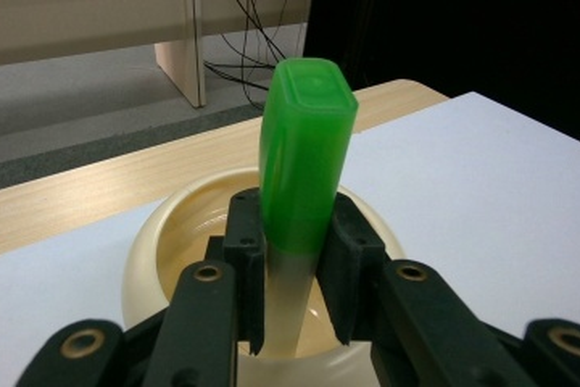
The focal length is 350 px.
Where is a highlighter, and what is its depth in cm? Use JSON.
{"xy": [313, 105], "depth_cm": 7.1}
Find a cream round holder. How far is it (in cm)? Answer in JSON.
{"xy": [187, 220], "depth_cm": 14.6}
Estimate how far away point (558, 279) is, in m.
0.243
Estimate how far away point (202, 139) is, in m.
0.386
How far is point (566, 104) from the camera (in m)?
0.796
